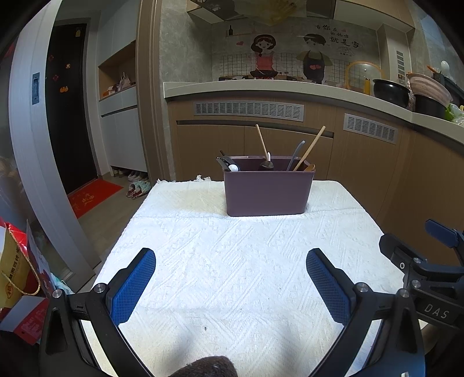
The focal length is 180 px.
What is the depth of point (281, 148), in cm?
82.5
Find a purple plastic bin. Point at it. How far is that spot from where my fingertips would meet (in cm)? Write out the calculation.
Where the fingertips would meet: at (230, 243), depth ≈ 13.1 cm
Purple plastic bin: at (253, 192), depth ≈ 35.0 cm
Forward = object depth − fingertip depth = 35.0 − 13.1 = 21.9 cm
Right of the fingertips ≈ 4.5 cm
Down from the fingertips ≈ -4.3 cm
Distance = √(forward² + right² + down²) = √(21.9² + 4.5² + (-4.3)²) = 22.8 cm
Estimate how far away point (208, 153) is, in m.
1.020
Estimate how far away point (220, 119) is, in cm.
88.2
